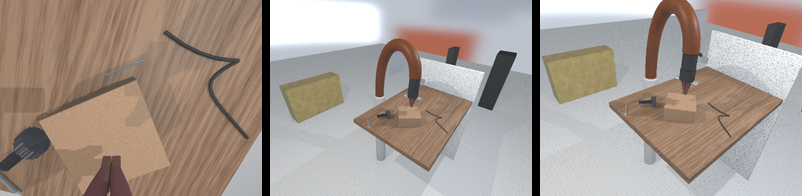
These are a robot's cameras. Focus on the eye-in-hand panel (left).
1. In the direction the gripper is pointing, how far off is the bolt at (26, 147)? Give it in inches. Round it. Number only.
2
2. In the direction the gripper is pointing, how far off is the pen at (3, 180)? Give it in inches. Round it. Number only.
4
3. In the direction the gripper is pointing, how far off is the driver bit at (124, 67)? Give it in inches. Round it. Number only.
4
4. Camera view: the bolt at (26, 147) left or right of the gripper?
left
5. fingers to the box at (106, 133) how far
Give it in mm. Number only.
40
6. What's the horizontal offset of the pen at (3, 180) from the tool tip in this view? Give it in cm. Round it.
left by 21
